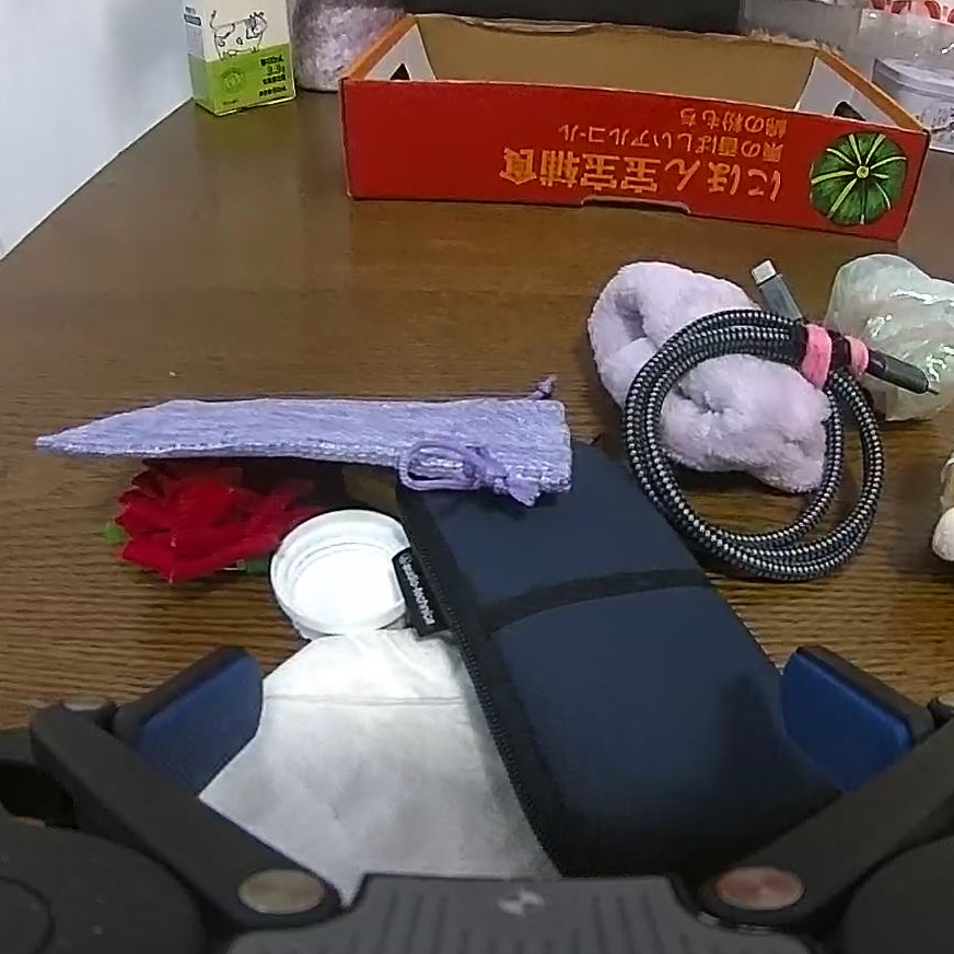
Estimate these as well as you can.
If I'm facing the camera, should I look to my right or left of the white lid at column 336, row 583 to find the dark navy pouch at column 633, row 712?
=> left
To slide the dark navy pouch at column 633, row 712 until it touches the white lid at column 336, row 583, which way, left or right, must the dark navy pouch at column 633, row 712 be pushed as seen in the image?
=> left
Viewed in portrait after a clockwise quarter-turn, does the lilac fluffy cloth at column 743, row 410 lie toward the top or bottom?
=> bottom
